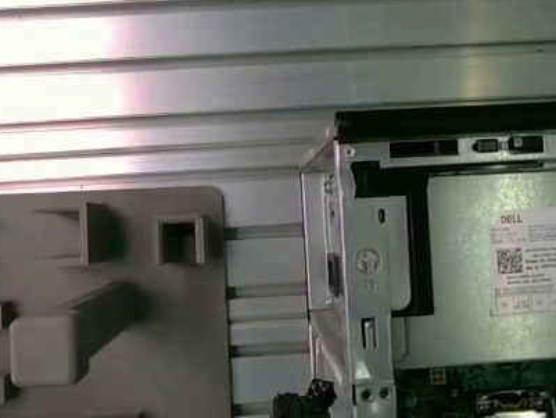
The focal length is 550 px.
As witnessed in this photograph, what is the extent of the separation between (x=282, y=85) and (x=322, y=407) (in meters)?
0.27

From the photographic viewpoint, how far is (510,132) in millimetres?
213

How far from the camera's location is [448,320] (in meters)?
0.22

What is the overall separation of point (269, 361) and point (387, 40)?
0.23m

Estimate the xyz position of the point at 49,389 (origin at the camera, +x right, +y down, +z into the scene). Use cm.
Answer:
(-15.2, 12.0, 36.1)

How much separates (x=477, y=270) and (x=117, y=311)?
0.21 meters

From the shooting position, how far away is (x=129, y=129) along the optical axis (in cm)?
37.3

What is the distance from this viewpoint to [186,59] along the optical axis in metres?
0.38

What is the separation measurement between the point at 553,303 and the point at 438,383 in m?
0.15

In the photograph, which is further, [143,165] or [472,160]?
[143,165]

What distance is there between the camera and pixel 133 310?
1.199ft

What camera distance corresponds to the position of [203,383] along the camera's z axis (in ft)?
1.20

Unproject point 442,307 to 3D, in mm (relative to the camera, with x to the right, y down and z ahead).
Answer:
(65, 39, 220)

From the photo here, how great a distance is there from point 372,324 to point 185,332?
0.630 feet

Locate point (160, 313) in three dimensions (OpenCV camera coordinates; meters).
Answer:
(-0.079, 0.069, 0.366)

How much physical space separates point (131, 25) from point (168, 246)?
0.16 metres

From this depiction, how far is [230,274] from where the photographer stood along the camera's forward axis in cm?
37.4

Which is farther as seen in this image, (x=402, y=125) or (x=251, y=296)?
(x=251, y=296)

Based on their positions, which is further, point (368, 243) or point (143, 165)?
point (143, 165)

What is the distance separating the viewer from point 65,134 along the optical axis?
37.2cm

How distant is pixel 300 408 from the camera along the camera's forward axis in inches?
6.01
